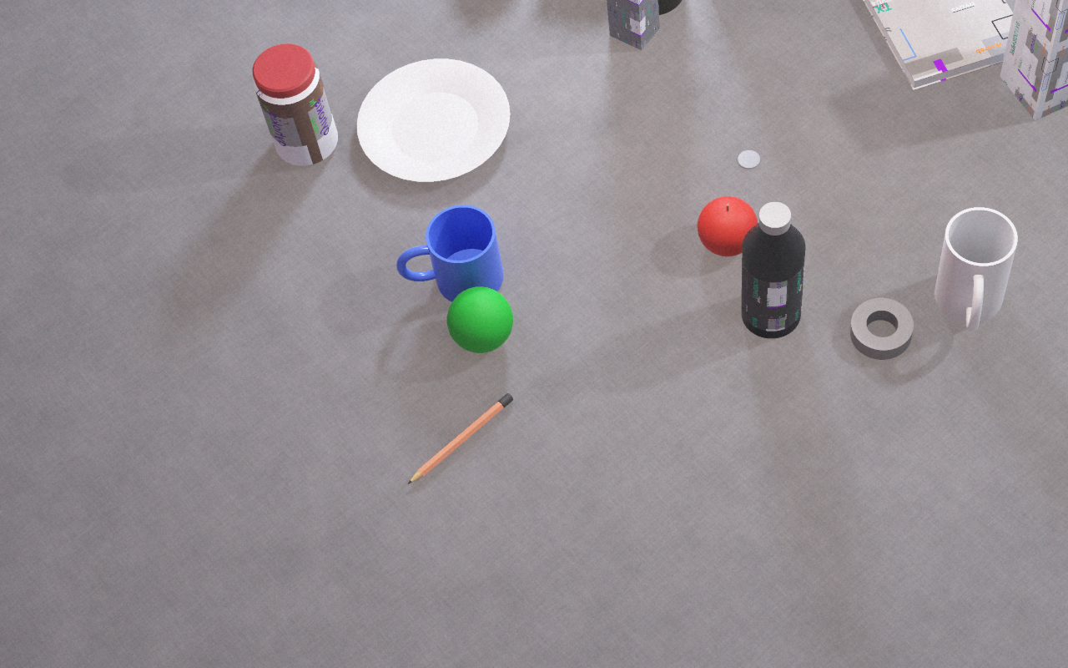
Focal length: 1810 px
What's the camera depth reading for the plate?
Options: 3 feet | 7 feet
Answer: 7 feet
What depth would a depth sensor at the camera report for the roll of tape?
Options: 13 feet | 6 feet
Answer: 6 feet
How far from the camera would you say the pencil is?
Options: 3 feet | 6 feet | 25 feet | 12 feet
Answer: 6 feet
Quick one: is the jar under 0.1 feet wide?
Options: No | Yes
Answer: No
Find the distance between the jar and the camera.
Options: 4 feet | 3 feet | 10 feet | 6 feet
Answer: 6 feet
